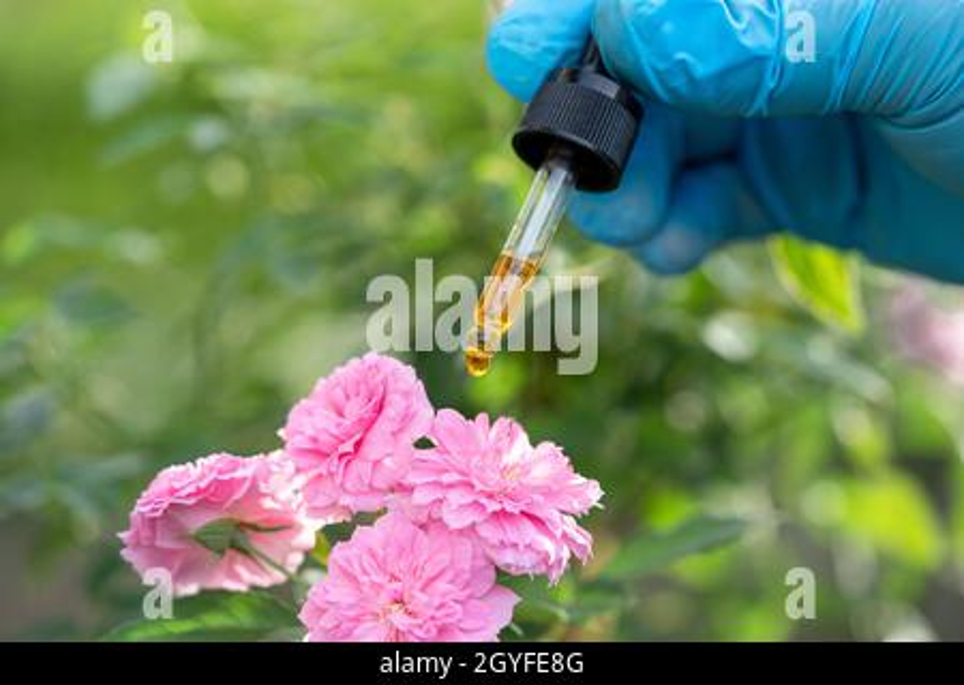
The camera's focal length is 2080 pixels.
Find the distance between the pink rose flower at (408, 587) and the camera.
1. 360 millimetres
2. 189 millimetres
=> 1
Can I get the width of the black dropper cap at (581, 123)?
=> 24 millimetres
Jaw opening for the glass dropper pipette at (564, 163)?
1. 34 millimetres
2. 21 millimetres
=> 2
How far is the black dropper cap at (581, 123) from me, looking through this camera?
1. 807 millimetres
2. 400 millimetres
=> 2
Looking at this picture, how long is the green leaf at (213, 619)?
1. 80 millimetres
2. 36 millimetres
=> 2
What's the physical length of the pink rose flower at (408, 587)?
1. 19 millimetres
2. 117 millimetres
3. 64 millimetres
4. 35 millimetres
=> 4
